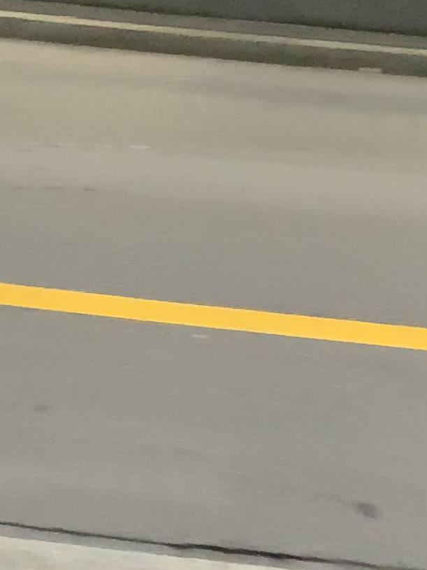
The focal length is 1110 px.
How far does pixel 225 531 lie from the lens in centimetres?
247

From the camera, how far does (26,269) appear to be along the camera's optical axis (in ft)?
12.0

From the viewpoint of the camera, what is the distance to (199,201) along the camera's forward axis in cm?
436

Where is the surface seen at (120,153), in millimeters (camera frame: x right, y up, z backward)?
(-397, 557, -4813)

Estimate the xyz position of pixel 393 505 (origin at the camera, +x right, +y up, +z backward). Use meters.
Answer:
(0.43, -0.52, -2.63)

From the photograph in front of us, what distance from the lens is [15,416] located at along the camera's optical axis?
2836 mm

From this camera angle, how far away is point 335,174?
4.78m

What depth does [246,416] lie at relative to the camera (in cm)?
293

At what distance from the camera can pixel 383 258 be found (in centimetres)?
401

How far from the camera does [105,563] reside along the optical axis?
2202 mm

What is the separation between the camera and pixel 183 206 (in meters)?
4.30
